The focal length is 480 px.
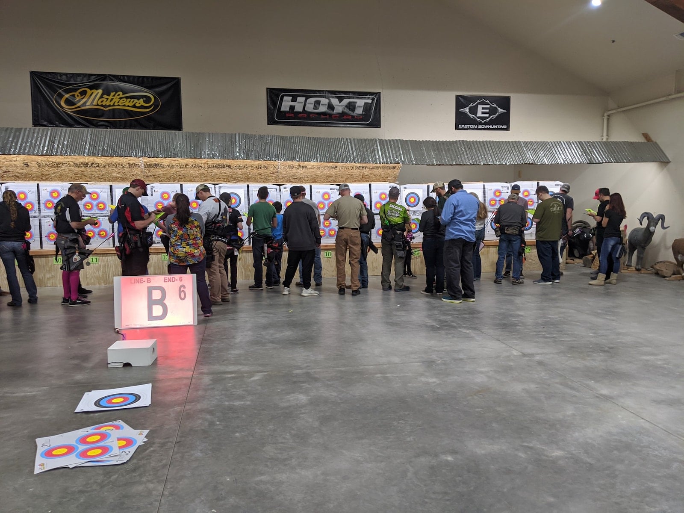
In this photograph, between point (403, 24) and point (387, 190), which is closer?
point (387, 190)

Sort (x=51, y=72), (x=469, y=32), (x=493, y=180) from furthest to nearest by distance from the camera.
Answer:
(x=493, y=180) → (x=469, y=32) → (x=51, y=72)

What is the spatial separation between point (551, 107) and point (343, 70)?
5339 mm

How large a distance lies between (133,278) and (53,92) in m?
6.92

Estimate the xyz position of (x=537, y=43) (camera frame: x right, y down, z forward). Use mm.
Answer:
(4573, -4993, 11352)

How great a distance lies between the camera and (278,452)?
2441mm

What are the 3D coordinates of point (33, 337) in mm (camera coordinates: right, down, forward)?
(-3052, 807, 4801)

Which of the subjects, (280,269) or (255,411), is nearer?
(255,411)

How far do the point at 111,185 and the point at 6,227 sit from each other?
2.62 m

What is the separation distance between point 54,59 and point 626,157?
12.0 metres

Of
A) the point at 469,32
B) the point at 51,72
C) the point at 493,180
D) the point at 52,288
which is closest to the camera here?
the point at 52,288

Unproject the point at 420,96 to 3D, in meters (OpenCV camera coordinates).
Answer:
(1.85, -3.80, 11.52)

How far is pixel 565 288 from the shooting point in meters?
7.82

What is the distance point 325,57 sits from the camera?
10.9 meters

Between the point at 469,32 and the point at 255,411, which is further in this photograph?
the point at 469,32

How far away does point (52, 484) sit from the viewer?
214cm

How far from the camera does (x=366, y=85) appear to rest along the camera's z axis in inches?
441

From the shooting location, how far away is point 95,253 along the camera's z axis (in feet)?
27.9

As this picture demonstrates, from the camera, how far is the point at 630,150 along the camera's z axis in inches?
413

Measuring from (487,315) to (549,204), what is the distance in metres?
3.25

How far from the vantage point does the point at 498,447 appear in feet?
8.13

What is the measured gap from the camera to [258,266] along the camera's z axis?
796cm

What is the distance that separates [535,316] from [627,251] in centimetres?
629
